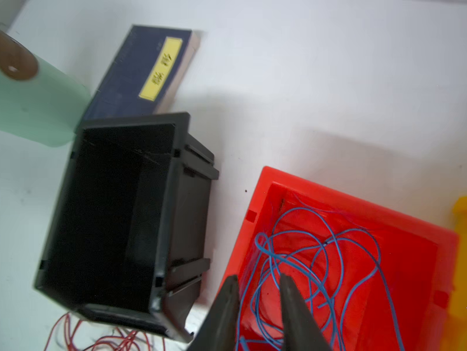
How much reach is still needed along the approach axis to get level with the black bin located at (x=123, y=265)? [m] That'd be 0.095 m.
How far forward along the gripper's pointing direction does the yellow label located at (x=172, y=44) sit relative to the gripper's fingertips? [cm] Looks like 26.3 cm.
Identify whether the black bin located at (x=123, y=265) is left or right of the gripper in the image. That's left.
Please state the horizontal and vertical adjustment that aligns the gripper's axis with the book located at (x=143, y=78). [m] Shift 0.163 m left and 0.077 m up.
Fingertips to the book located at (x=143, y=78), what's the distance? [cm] About 30.3 cm from the book located at (x=143, y=78).
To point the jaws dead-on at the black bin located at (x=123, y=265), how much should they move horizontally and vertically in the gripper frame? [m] Shift 0.153 m left and 0.101 m down.
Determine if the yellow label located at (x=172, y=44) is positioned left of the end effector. yes
